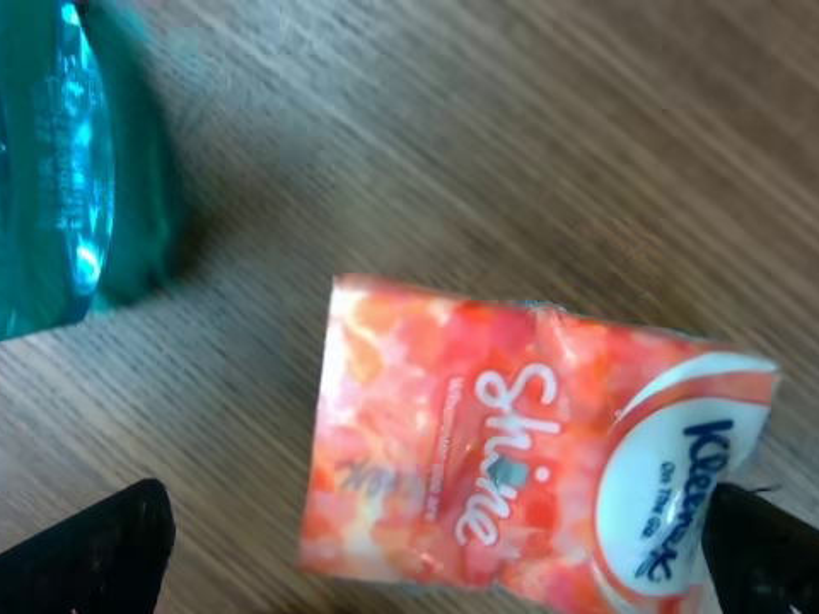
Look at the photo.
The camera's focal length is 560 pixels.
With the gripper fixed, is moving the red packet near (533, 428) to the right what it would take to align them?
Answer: no
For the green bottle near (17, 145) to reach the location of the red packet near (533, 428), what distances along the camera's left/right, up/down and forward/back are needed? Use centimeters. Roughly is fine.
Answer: 9 centimeters right, 5 centimeters down, 1 centimeter back
